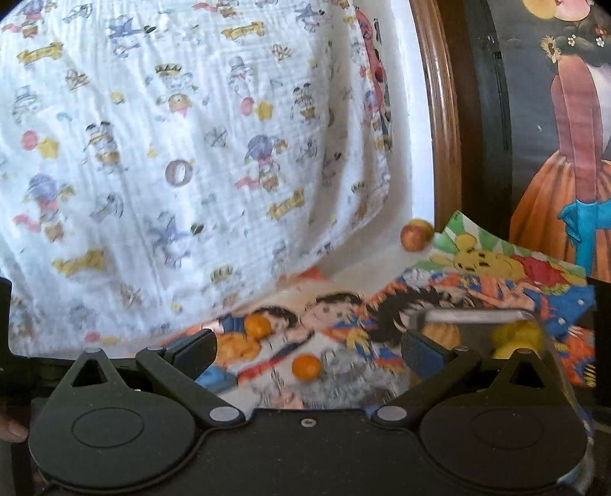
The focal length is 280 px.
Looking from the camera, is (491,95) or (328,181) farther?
(491,95)

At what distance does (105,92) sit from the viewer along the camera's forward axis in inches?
9.10

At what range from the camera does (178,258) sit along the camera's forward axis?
34.4 centimetres

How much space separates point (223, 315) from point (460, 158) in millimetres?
619

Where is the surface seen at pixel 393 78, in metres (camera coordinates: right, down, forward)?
(0.212, -0.456, 0.578)

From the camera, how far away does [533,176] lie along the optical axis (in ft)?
1.97

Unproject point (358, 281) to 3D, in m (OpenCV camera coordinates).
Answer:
(0.094, 0.035, 0.532)

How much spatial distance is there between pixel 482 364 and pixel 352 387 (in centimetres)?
23.7

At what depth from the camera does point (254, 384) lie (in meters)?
0.30

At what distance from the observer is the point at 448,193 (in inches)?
24.95

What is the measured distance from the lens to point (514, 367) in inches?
2.53

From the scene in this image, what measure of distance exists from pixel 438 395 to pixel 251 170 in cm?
37.4

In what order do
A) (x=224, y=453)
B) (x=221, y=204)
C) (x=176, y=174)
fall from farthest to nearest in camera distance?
(x=221, y=204) → (x=176, y=174) → (x=224, y=453)

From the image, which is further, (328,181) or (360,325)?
(328,181)

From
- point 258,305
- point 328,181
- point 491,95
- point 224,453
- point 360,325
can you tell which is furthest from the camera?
point 491,95

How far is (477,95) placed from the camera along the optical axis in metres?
0.63

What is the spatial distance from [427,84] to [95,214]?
2.383ft

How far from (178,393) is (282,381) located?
0.27m

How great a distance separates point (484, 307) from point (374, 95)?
1.494ft

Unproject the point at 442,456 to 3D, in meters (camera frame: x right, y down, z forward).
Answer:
(0.025, 0.036, 0.040)

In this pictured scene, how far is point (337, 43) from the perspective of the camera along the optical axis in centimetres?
43.0

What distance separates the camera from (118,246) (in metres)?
0.29

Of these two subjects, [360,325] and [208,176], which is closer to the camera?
[208,176]
